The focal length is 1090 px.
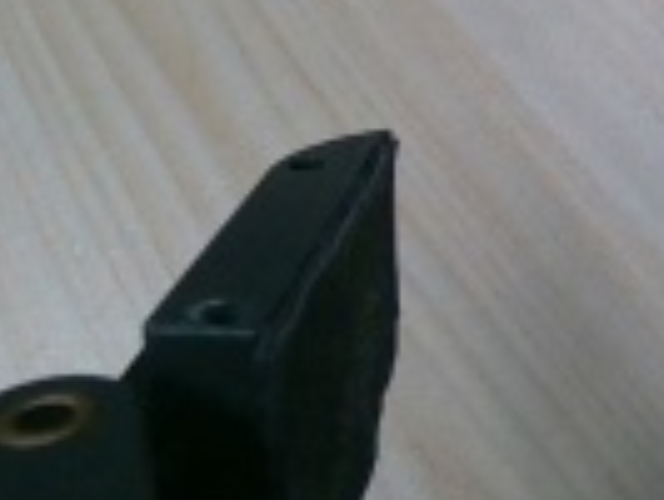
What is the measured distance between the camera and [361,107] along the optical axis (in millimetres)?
164

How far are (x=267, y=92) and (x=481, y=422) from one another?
6.2 cm

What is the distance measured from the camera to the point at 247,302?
0.244 ft

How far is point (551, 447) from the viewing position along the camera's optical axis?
0.13m

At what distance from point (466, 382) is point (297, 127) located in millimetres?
48

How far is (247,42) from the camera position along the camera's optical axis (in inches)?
6.90

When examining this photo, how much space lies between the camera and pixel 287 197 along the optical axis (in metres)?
0.09

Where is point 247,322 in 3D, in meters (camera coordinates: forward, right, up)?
(0.072, -0.005, -0.004)

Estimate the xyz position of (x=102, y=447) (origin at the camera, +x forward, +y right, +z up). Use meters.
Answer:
(0.068, -0.013, -0.011)

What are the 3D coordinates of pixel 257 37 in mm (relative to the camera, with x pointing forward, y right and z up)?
(175, -11, 34)

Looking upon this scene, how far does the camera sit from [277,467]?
7.2cm

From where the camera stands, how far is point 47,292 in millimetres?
167

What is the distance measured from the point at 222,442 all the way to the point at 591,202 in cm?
8.6

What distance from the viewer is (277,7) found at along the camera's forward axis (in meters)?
0.18

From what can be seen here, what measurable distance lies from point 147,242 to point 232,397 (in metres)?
0.10

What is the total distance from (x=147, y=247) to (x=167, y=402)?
9.4cm

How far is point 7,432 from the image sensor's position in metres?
0.07
